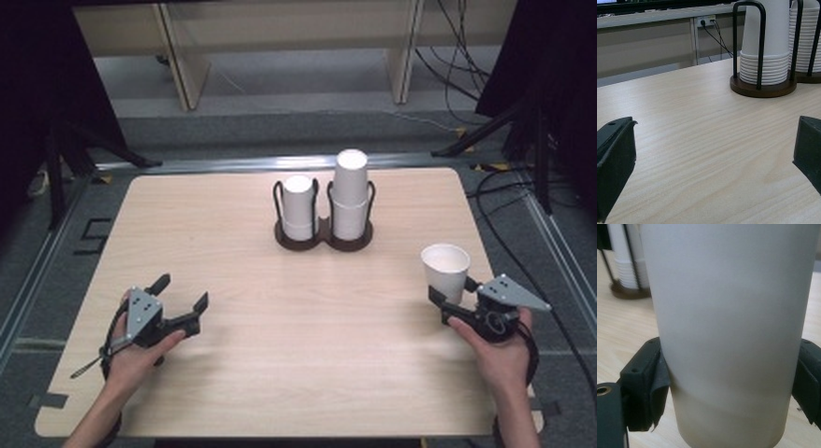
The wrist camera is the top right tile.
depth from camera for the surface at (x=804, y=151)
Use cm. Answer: 9.2 cm
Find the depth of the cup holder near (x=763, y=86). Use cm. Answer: 30.9 cm
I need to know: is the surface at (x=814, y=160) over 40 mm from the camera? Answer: Yes
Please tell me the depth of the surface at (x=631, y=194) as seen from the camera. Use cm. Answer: 15.5 cm
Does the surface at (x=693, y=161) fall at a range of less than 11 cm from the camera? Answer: No
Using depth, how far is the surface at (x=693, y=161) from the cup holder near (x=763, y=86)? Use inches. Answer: 7.0 in
